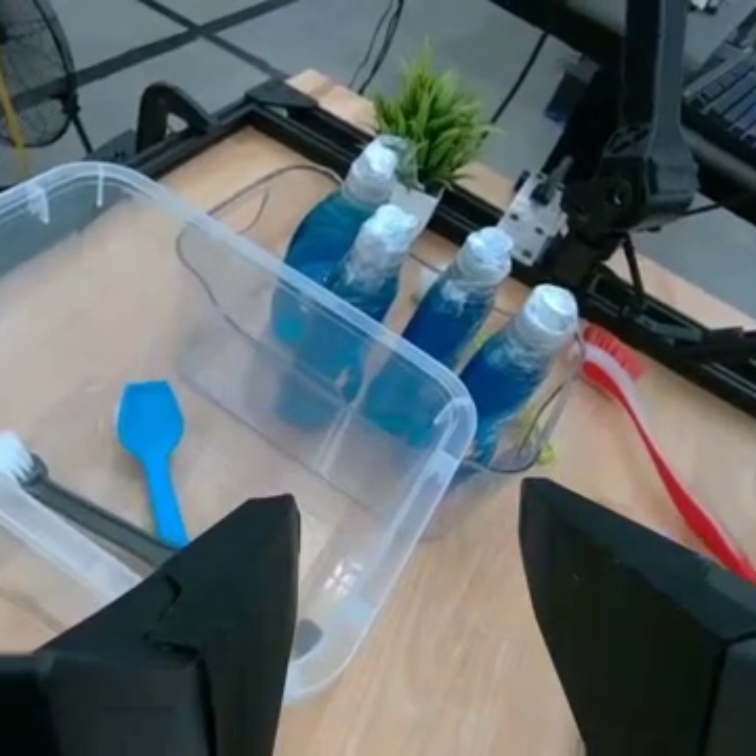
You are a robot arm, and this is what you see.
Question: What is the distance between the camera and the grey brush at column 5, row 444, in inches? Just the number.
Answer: 14.7

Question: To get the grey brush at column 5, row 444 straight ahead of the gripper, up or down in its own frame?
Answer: down

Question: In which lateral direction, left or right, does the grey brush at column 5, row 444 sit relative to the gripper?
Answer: left

